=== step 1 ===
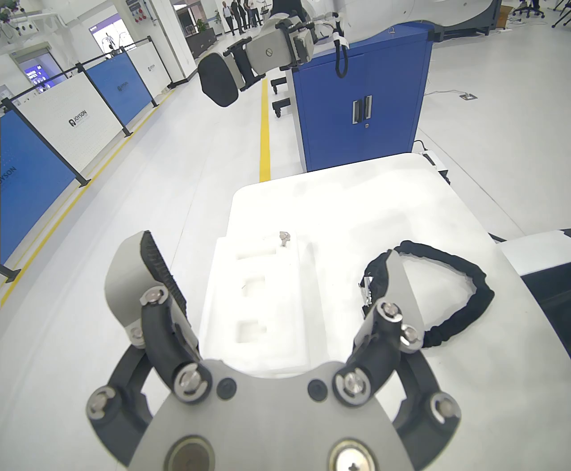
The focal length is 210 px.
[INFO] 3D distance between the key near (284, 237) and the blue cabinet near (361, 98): 93.1 cm
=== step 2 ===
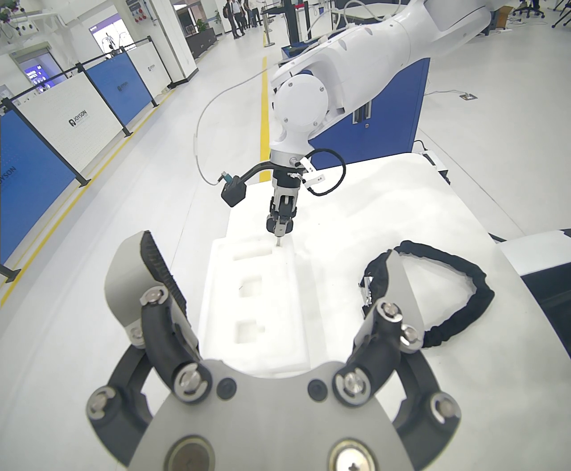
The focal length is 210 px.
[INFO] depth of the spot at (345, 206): 56.5 cm
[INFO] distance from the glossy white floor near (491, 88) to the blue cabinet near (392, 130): 193.8 cm
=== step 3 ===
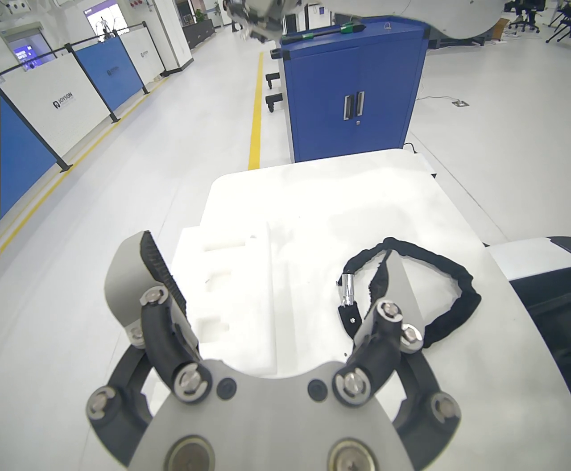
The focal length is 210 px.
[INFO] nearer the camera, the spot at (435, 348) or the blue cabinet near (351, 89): the spot at (435, 348)
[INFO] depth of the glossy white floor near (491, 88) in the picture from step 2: 188.5 cm
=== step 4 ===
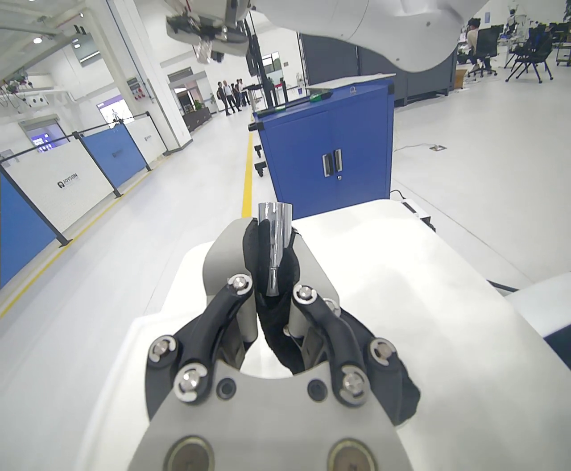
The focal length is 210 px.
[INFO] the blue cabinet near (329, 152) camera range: 102.3 cm
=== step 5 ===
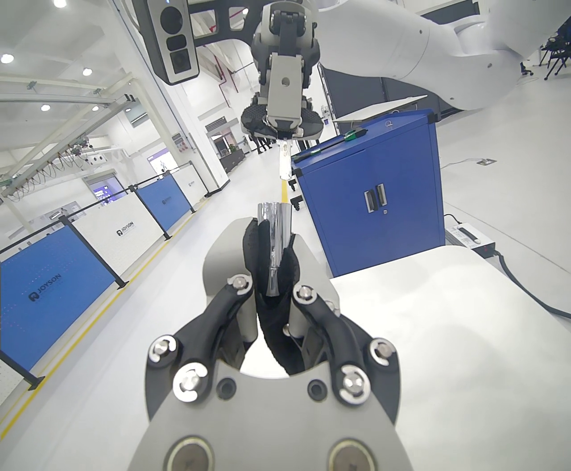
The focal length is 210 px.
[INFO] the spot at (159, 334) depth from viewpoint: 172.1 cm
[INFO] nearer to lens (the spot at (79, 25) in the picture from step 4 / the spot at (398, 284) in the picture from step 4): the spot at (398, 284) in the picture from step 4
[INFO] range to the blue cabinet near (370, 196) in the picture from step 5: 100.2 cm
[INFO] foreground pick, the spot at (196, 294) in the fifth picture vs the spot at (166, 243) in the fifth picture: the spot at (196, 294) in the fifth picture
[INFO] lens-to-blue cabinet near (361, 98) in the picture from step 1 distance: 100.0 cm
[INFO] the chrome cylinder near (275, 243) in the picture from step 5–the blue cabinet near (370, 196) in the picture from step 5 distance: 102.6 cm
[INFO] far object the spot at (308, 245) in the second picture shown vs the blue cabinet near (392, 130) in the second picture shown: the blue cabinet near (392, 130) in the second picture shown
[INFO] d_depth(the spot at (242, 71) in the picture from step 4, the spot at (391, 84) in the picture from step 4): 507.5 cm
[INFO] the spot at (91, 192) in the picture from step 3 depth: 207.2 cm
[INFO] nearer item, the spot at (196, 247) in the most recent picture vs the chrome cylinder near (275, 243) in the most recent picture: the chrome cylinder near (275, 243) in the most recent picture
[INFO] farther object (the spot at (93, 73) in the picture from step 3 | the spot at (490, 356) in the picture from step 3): the spot at (93, 73) in the picture from step 3
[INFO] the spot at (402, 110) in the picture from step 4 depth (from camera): 346.7 cm
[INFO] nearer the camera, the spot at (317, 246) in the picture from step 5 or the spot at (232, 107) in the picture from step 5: the spot at (317, 246) in the picture from step 5
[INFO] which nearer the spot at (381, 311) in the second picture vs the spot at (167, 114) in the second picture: the spot at (381, 311) in the second picture
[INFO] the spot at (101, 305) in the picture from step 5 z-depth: 267.3 cm
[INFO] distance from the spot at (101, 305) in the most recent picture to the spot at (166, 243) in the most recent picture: 154.7 cm
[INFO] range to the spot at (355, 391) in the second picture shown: 5.6 cm
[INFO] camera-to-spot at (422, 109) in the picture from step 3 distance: 195.7 cm
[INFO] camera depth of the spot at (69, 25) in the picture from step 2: 349.4 cm
